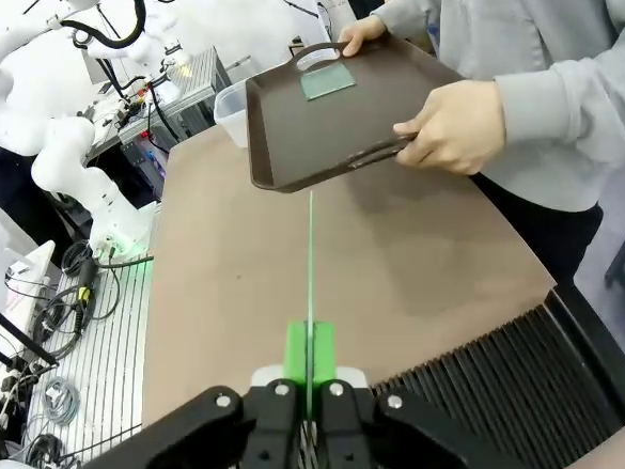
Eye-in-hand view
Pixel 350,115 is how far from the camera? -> 19.3 in
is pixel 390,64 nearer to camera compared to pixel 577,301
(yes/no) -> no
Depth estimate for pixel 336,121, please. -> 19.3 in
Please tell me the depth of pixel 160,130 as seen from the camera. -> 78.0 in
